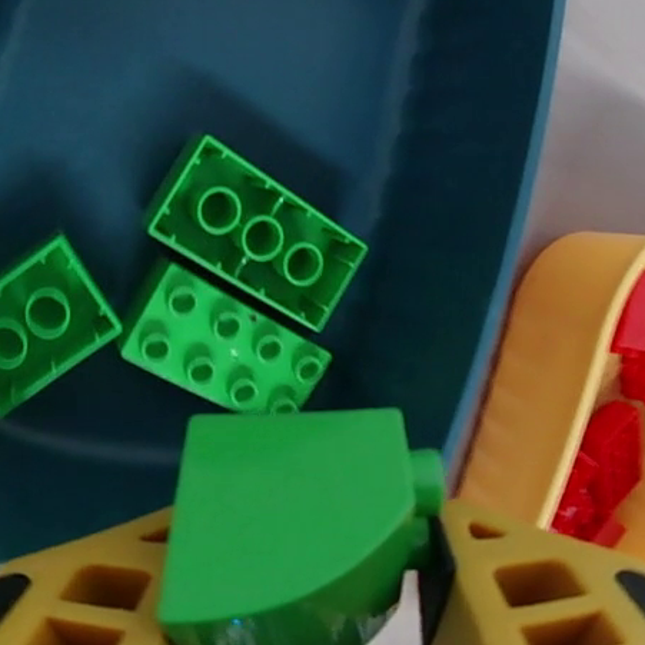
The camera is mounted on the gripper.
Q: Would the small green lego @ (301, 514) need a longer hook than the small green square brick @ (35, 323) to pull it in to the camera?
(A) no
(B) yes
A: A
Q: If I poke the left side of the small green square brick @ (35, 323), as seen in the image, does it move closer to the longer green lego @ (218, 212)?
(A) yes
(B) no
A: A
Q: If the image is turned a quarter turn clockwise, does the small green lego @ (301, 514) end up lower or higher than the small green square brick @ (35, 323)?
(A) higher
(B) lower
A: B
Q: In a nearest-first ordering of the longer green lego @ (218, 212) and the small green lego @ (301, 514) by distance from the camera, would placing the small green lego @ (301, 514) second be wrong or correct?
(A) wrong
(B) correct
A: A
Q: Pulling the longer green lego @ (218, 212) toward the side edge of the photo it's closest to: right or left?
(A) left
(B) right
A: A
